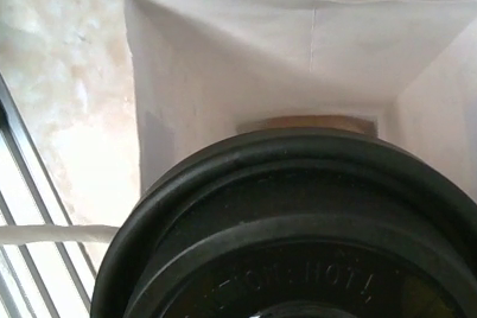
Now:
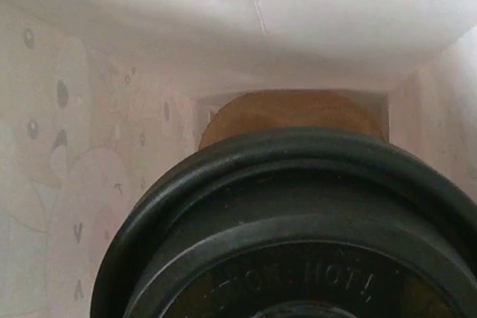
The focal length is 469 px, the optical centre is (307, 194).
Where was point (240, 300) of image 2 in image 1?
moved
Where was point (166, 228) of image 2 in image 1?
on the gripper
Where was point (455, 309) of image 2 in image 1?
on the gripper
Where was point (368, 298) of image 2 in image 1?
moved
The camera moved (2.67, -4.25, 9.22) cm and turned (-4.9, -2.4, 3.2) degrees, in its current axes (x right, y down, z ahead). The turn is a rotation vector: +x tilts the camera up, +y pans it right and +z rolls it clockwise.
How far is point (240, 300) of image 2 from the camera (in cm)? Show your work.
Match in image 1: it moved, so can't triangulate
Depth ≈ 7.7 cm
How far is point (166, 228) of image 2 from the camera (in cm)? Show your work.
Match in image 1: it moves with the camera, so can't triangulate
Depth ≈ 9.0 cm
